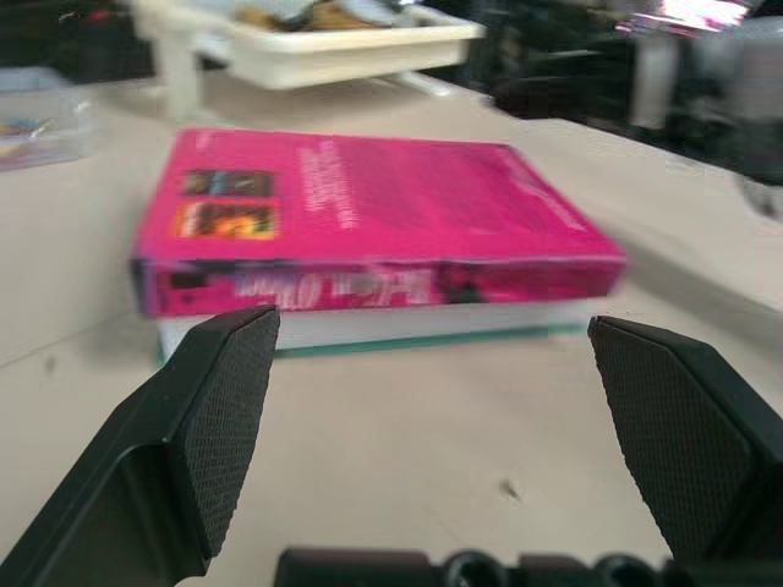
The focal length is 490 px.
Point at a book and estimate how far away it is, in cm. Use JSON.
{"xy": [379, 239], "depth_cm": 22.1}
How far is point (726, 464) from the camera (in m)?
0.063
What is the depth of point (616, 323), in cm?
9.9
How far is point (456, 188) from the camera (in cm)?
27.6
